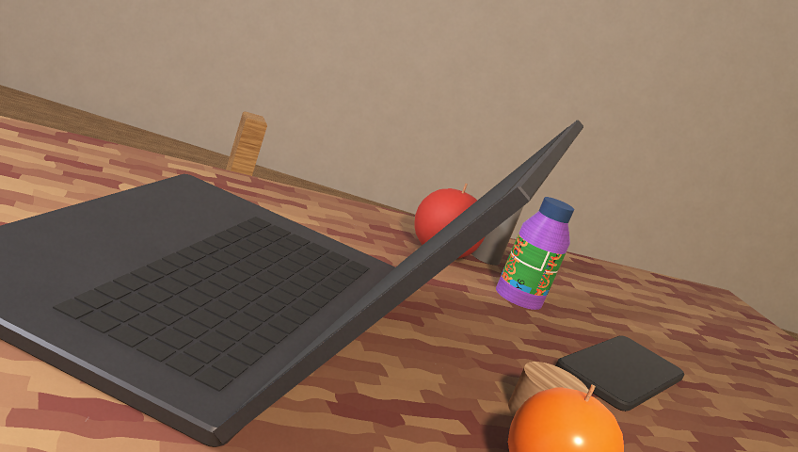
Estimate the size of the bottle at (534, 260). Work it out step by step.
Physical size ~ 10.6 cm
Edge pixels: (516, 304), (560, 200)
Apparent size = sqrt((560 - 516)**2 + (304 - 200)**2) = 113 px
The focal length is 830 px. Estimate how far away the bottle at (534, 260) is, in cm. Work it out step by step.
Depth = focal length * physical size / apparent size = 830 * 10.6 / 113 = 77.9 cm
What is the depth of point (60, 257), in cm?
53.3
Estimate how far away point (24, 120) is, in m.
3.351
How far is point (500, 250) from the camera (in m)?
0.863
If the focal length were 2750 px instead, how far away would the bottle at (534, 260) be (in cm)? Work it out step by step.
Depth = focal length * physical size / apparent size = 2750 * 10.6 / 113 = 258.0 cm
